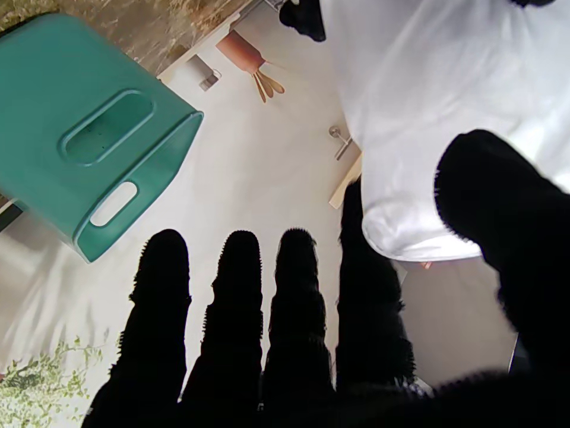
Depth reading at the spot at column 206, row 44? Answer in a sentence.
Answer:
The camera is 28.0 inches from the spot at column 206, row 44.
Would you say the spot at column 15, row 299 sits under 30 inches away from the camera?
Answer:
yes
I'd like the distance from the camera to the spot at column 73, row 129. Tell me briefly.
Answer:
9.8 inches from the camera.
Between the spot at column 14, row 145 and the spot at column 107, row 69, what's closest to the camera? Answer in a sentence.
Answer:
That's the spot at column 14, row 145.
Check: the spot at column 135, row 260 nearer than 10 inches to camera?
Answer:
no
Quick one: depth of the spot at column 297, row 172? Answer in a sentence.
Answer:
That's 29.1 inches.
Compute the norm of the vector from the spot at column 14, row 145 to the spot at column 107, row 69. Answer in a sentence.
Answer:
I'd say 3.7 inches.
